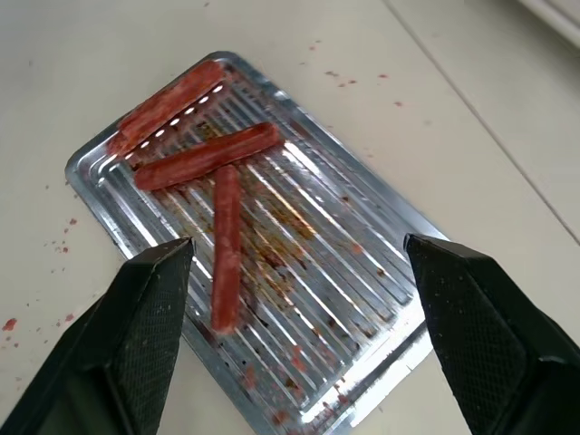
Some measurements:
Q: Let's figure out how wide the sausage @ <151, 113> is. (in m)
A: 0.017 m
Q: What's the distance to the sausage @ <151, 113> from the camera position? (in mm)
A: 223 mm
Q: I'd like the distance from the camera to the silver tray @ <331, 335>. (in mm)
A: 191 mm
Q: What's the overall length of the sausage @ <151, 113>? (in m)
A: 0.091 m
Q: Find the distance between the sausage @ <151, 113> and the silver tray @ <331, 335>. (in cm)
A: 17.1 cm
